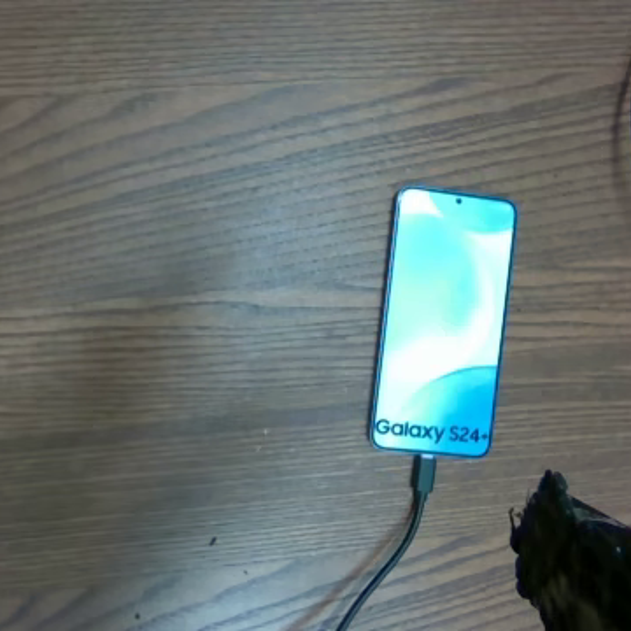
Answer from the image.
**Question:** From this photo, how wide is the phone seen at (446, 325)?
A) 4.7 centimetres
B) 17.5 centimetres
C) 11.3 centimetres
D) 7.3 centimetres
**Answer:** D) 7.3 centimetres

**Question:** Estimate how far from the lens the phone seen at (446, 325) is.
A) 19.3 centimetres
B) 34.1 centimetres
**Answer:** B) 34.1 centimetres

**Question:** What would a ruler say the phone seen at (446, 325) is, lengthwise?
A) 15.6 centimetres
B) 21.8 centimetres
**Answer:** A) 15.6 centimetres

